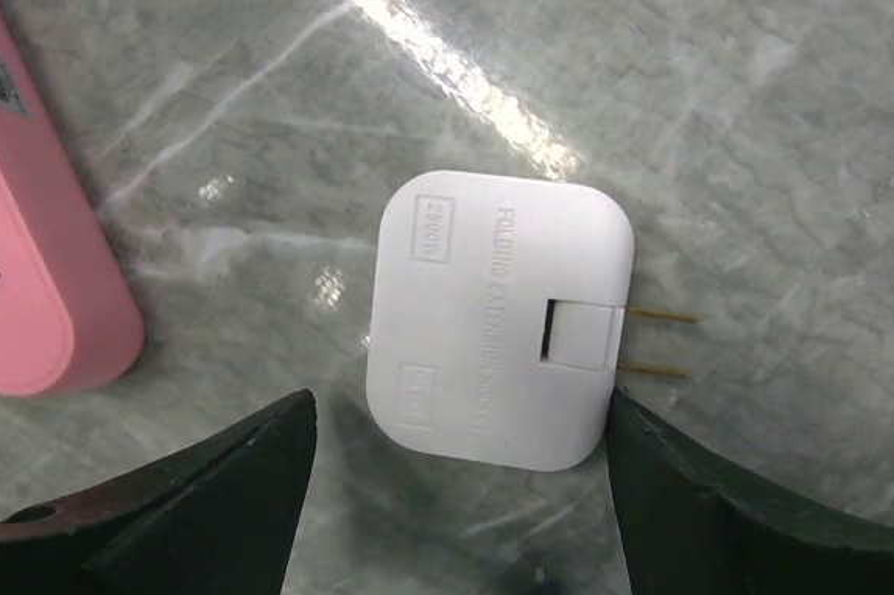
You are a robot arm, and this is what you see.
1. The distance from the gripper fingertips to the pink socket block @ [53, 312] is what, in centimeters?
About 9.4 centimeters
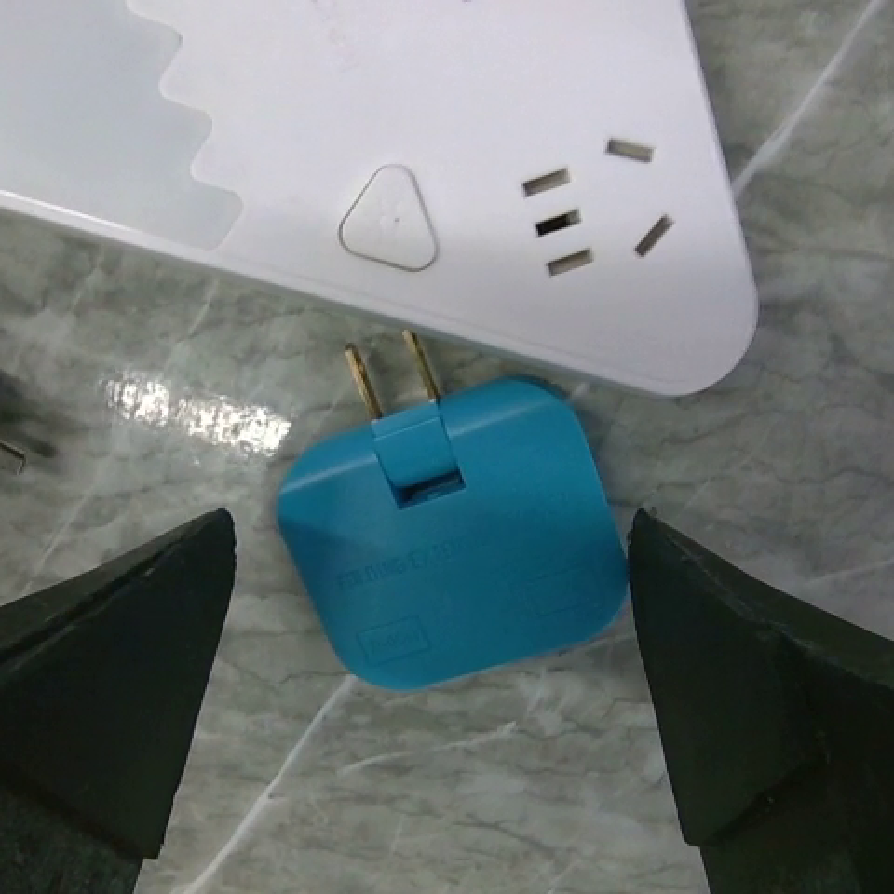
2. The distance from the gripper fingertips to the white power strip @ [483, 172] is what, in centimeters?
About 7.2 centimeters
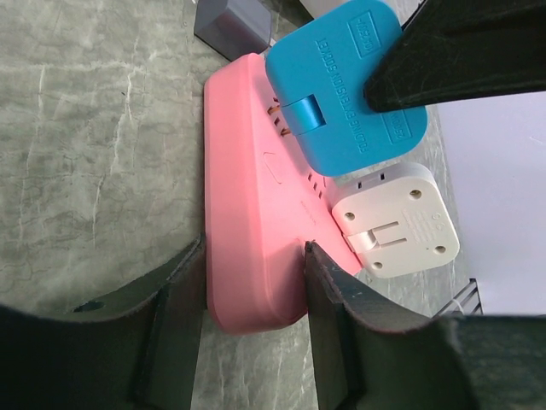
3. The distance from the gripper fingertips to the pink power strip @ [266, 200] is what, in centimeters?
About 2.4 centimeters
